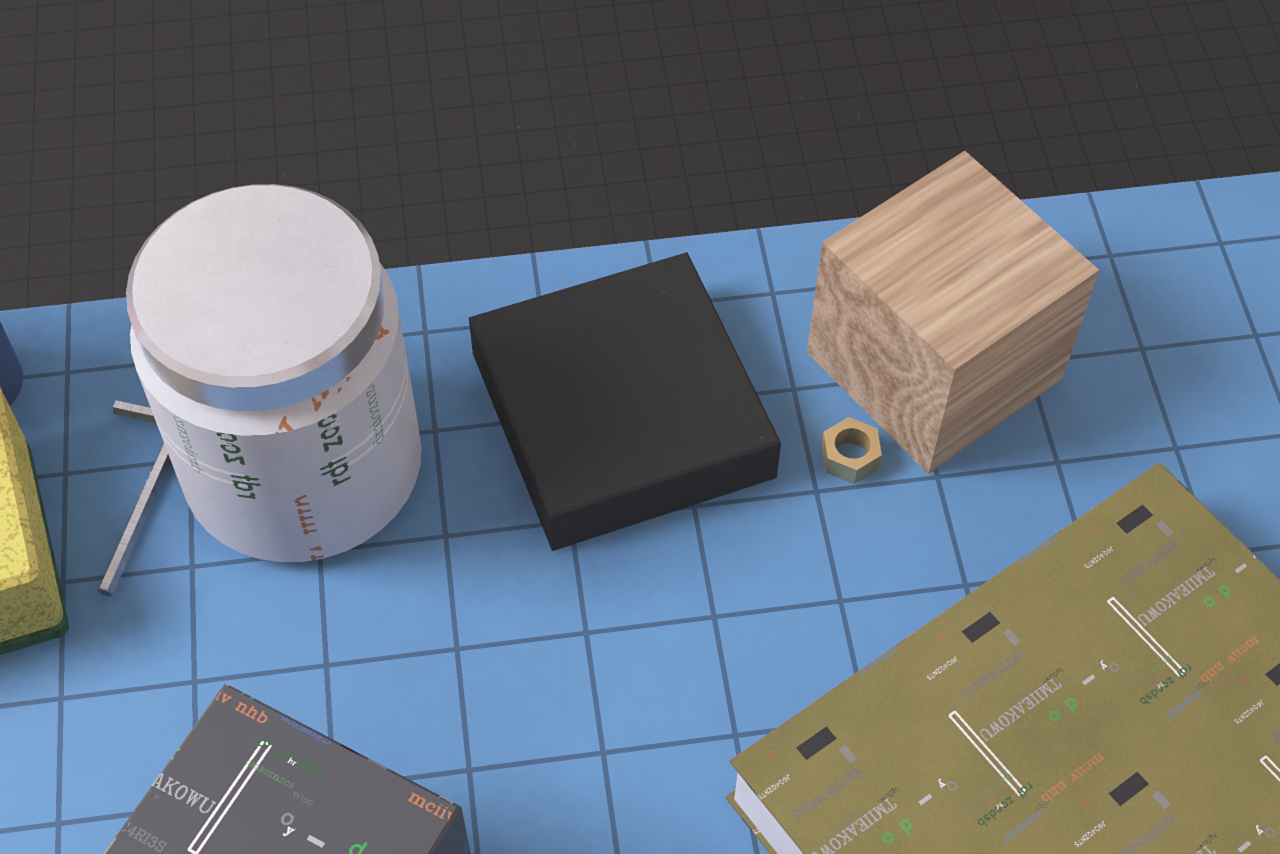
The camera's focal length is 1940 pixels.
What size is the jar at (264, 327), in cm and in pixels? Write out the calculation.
True size ≈ 10.8 cm
Endpoints: (213, 193), (348, 548)
Size in the image = √((348 − 213)² + (548 − 193)²) = 380 px
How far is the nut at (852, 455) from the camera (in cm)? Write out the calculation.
True size ≈ 2.0 cm
Endpoints: (847, 418), (856, 482)
Size in the image = √((856 − 847)² + (482 − 418)²) = 65 px
Distance = focal length × true size ÷ size in the image = 1940 × 2.0 ÷ 65 = 59.7 cm
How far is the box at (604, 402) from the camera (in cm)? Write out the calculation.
True size ≈ 7.3 cm
Endpoints: (506, 435), (739, 359)
Size in the image = √((739 − 506)² + (435 − 359)²) = 245 px
Distance = focal length × true size ÷ size in the image = 1940 × 7.3 ÷ 245 = 57.8 cm
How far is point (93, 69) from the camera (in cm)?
177.2
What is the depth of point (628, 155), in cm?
172.0
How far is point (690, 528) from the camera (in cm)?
56.7
